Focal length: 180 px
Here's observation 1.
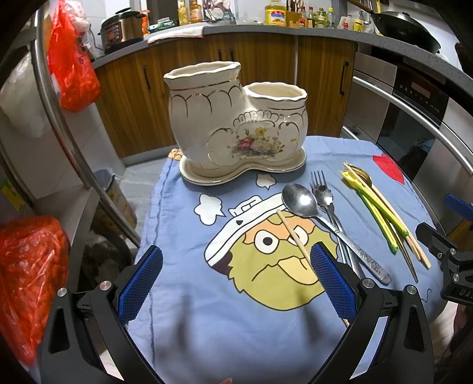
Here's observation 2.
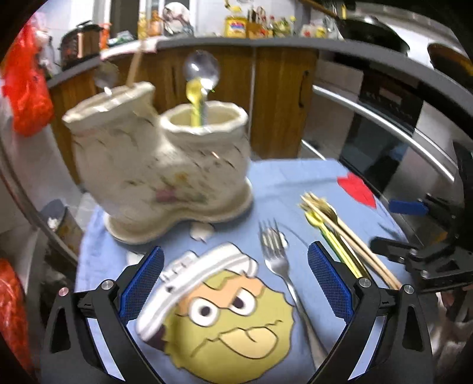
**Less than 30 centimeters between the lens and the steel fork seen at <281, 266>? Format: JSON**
{"estimate": true}

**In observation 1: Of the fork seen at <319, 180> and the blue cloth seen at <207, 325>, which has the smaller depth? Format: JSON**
{"estimate": "blue cloth"}

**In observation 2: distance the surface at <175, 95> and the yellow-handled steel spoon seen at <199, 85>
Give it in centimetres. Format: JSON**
{"estimate_cm": 79.9}

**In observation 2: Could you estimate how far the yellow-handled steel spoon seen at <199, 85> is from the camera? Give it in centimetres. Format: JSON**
{"estimate_cm": 16.8}

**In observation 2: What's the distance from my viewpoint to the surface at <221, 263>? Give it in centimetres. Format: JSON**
{"estimate_cm": 17.6}

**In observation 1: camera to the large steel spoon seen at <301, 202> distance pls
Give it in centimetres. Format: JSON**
{"estimate_cm": 21.8}

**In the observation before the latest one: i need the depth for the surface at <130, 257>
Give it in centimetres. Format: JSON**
{"estimate_cm": 61.2}

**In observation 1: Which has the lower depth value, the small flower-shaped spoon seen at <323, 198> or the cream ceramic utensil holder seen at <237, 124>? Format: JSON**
{"estimate": "cream ceramic utensil holder"}

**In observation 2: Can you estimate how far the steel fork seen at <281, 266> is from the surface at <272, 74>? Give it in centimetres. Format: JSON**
{"estimate_cm": 84.5}

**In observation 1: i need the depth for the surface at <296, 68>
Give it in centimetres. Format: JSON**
{"estimate_cm": 83.3}

